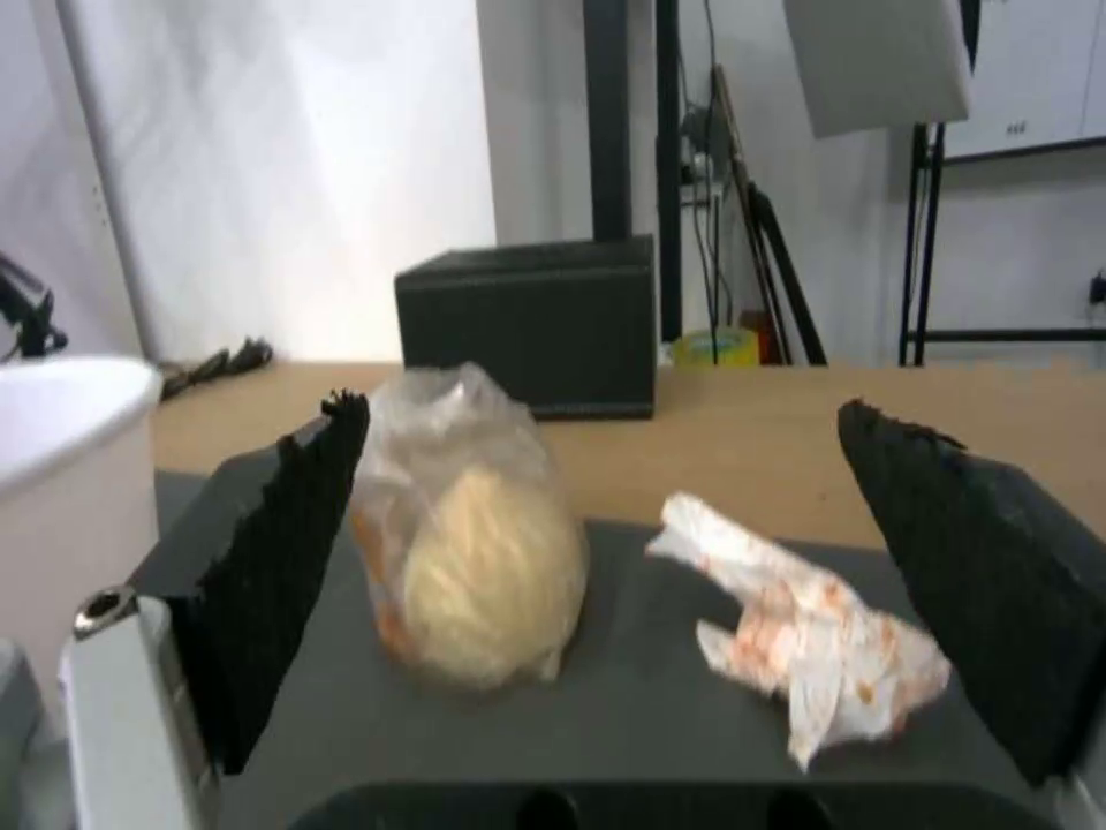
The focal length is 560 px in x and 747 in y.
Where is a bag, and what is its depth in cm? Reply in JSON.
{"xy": [470, 537], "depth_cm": 21.1}
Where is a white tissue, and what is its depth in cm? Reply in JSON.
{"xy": [850, 666], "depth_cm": 17.7}
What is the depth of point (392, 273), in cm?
64.6
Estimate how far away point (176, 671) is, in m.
0.068
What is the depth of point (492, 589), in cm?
20.9
